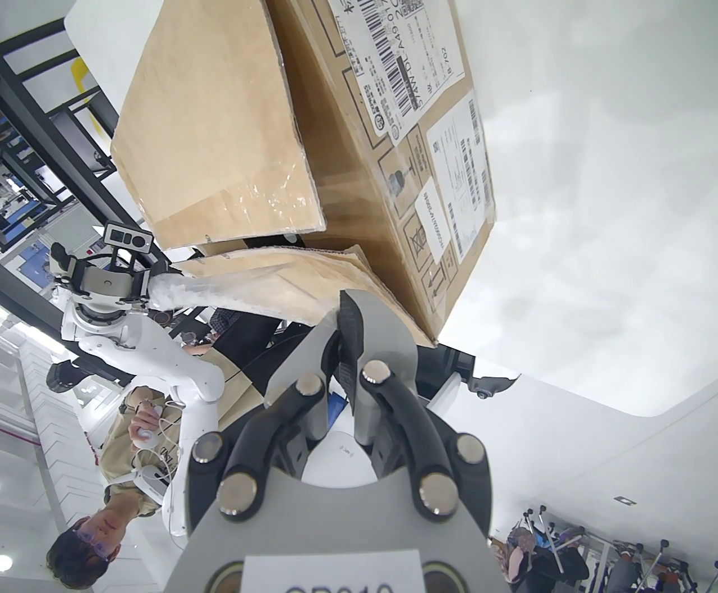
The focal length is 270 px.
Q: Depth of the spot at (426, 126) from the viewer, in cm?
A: 15.2 centimetres.
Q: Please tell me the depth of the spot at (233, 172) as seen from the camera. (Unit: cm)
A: 14.5 centimetres.
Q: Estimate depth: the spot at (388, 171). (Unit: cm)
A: 13.2 centimetres.
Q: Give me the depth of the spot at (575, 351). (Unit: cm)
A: 34.0 centimetres.
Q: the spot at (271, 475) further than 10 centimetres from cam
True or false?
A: False.
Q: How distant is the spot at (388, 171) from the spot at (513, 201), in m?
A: 0.183 metres.
